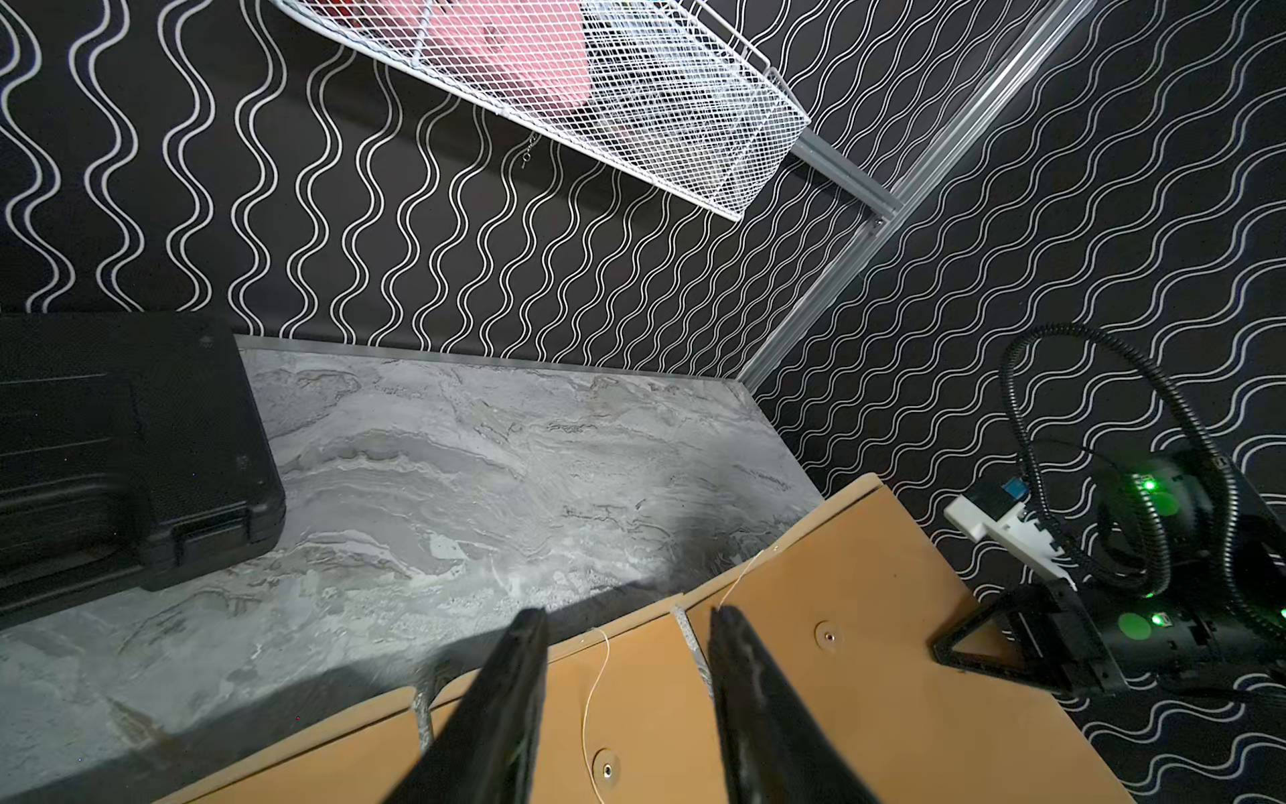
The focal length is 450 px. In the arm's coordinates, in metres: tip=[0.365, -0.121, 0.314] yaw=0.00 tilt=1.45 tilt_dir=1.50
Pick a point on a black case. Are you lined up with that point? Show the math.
Black case: at (140, 484)
Going straight down, the gripper lands: below the picture
Gap right in the picture ≈ -0.200 m
Gap up in the picture ≈ 0.132 m
Picture right, in the arm's axes = (cos(yaw), sin(yaw)) = (cos(0.00), sin(0.00)) = (1.000, 0.000)
Picture up, in the arm's axes = (-sin(yaw), cos(yaw)) = (0.000, 1.000)
Move = gap right × picture right + gap up × picture up = -0.200 × (1.000, 0.000) + 0.132 × (0.000, 1.000) = (-0.200, 0.132) m
Target = tip + move = (0.365, -0.121) + (-0.200, 0.132) = (0.165, 0.011) m
Length of the move = √((-0.200)² + 0.132²) = 0.240 m
Lined up (within 0.02 m)? 0.240 ≥ 0.02, so no
